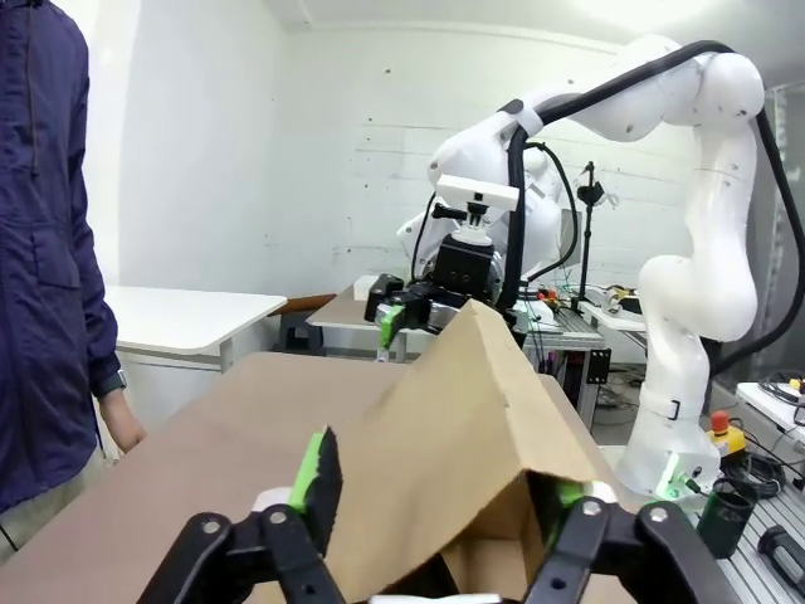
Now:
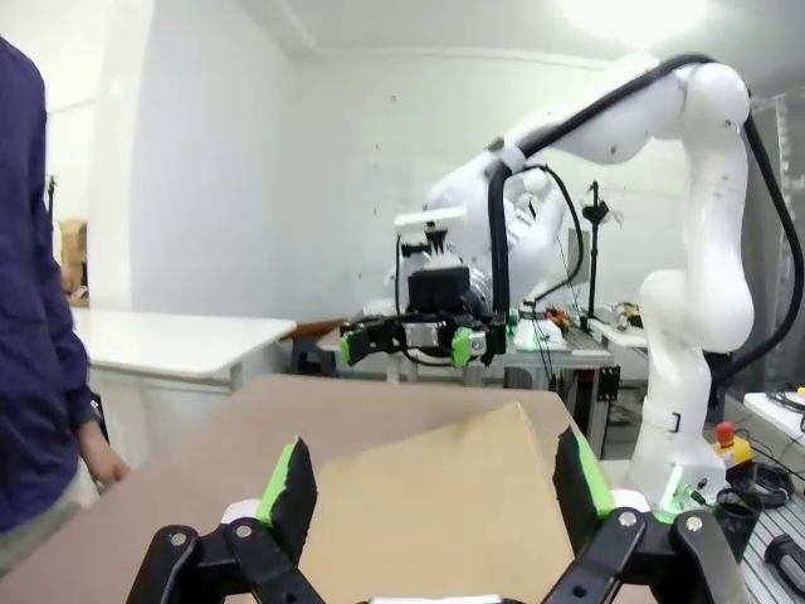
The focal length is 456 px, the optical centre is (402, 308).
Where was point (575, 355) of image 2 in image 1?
[566, 337]
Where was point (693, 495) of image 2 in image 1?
[688, 483]
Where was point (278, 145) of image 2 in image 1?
[270, 118]
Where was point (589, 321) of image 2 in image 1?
[580, 303]
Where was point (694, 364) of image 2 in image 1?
[693, 351]
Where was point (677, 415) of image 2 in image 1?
[676, 403]
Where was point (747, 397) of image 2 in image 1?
[740, 386]
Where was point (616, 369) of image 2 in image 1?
[607, 352]
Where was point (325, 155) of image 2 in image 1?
[317, 129]
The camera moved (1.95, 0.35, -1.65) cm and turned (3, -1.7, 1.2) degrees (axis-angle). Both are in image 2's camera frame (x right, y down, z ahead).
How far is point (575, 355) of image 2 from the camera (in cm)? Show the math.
Match in image 1: (566, 337)
Lens distortion: too large to triangulate
Estimated depth ≈ 168.4 cm
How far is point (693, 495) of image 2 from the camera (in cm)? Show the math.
Match in image 1: (688, 483)
Lens distortion: too large to triangulate
Estimated depth ≈ 58.5 cm
